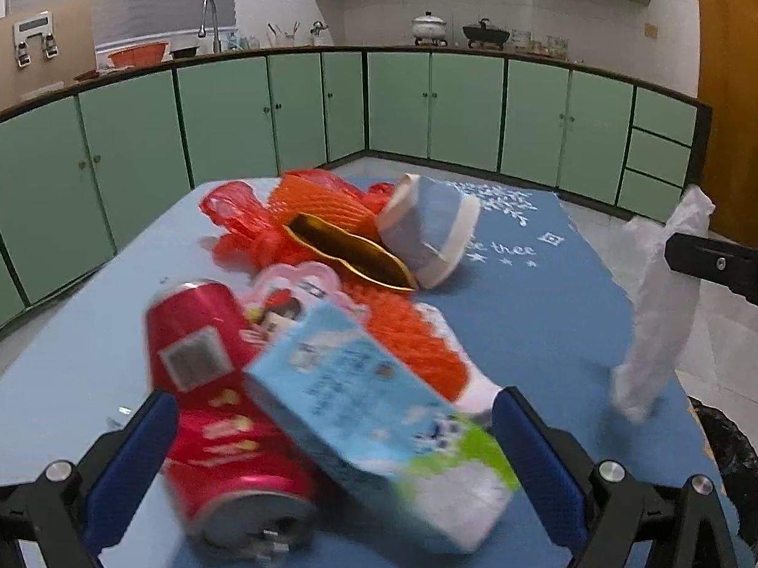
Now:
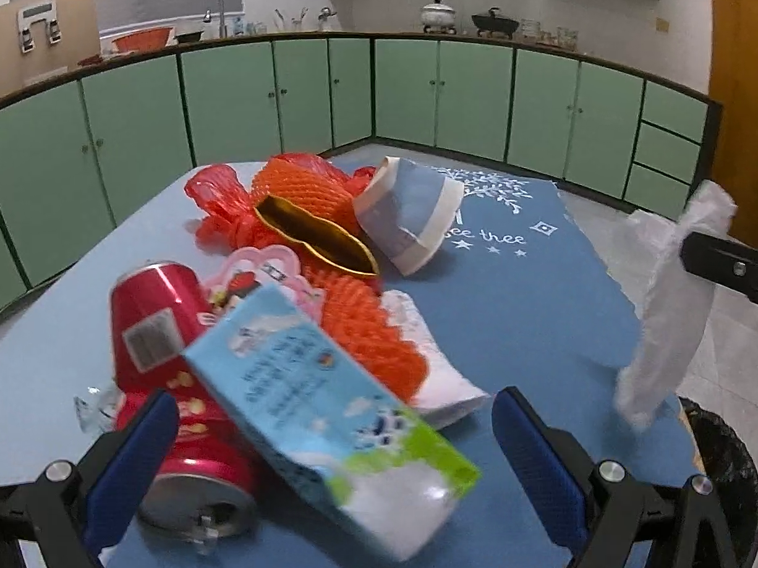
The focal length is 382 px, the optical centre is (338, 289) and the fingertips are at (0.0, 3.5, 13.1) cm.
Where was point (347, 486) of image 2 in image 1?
[411, 489]
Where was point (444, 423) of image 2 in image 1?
[486, 425]
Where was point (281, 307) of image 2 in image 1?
[339, 323]
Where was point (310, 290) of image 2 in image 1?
[352, 305]
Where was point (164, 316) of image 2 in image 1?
[206, 335]
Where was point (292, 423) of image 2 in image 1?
[356, 433]
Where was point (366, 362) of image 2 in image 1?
[418, 372]
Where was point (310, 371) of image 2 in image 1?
[369, 383]
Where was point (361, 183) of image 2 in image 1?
[379, 199]
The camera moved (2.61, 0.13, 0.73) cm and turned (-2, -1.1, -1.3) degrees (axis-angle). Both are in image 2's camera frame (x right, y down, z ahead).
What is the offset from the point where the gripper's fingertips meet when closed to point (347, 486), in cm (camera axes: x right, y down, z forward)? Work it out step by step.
In image 1: (411, 489)
Lens distortion: too large to triangulate
Depth by eye ≈ 12.7 cm
Right of the camera ≈ 0.3 cm
Down from the camera ≈ 7.3 cm
Offset = (right, down, depth) − fingertips = (0.3, 7.3, 12.7) − (0.0, 3.5, 13.1) = (0.3, 3.8, -0.4) cm
Between the fingers? no
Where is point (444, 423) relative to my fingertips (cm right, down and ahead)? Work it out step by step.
In image 1: (486, 425)
Lens distortion: too large to triangulate
Depth by eye ≈ 17.2 cm
Right of the camera ≈ 5.1 cm
Down from the camera ≈ 6.5 cm
Offset = (right, down, depth) − fingertips = (5.1, 6.5, 17.2) − (0.0, 3.5, 13.1) = (5.1, 3.0, 4.1) cm
Between the fingers? no
